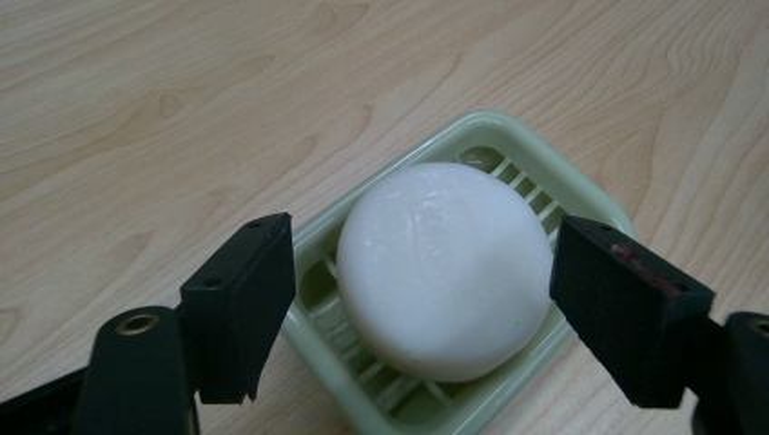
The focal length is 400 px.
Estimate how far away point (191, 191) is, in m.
0.173
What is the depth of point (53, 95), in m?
0.189
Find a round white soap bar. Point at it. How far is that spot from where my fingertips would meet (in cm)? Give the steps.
Where the fingertips would meet: at (418, 243), depth ≈ 11.4 cm
Round white soap bar: at (445, 254), depth ≈ 11.2 cm
Ahead = object depth - fingertip depth = 11.2 - 11.4 = -0.2 cm
Right of the fingertips ≈ 0.8 cm
Down from the fingertips ≈ 0.3 cm
Straight-line distance = sqrt(ahead^2 + right^2 + down^2) = sqrt((-0.2)^2 + 0.8^2 + 0.3^2) = 0.9 cm
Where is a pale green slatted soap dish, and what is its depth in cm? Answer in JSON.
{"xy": [390, 403], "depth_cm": 12.0}
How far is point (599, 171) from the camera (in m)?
0.191
